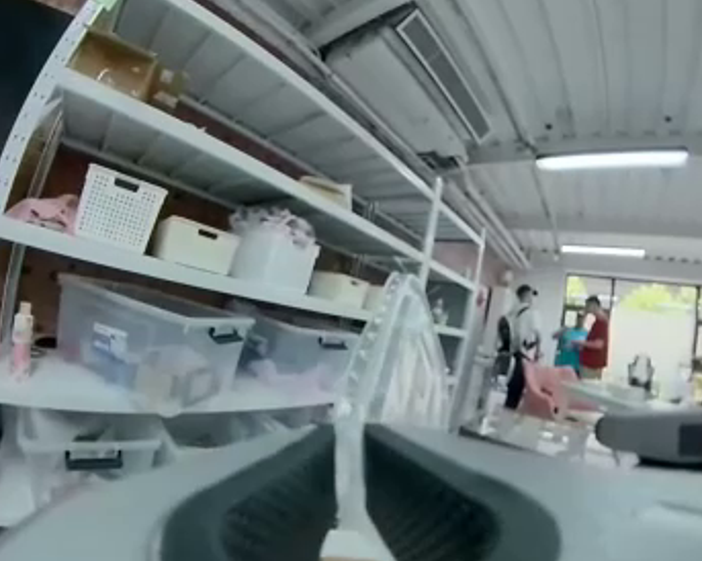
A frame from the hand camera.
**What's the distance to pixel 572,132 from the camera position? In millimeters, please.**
Approx. 2249 millimeters

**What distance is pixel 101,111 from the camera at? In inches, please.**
Approx. 28.2 inches

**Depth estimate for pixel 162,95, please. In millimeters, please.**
Approx. 885 millimeters

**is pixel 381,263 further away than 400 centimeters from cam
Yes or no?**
No

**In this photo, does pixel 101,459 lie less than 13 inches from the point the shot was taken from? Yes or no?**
No

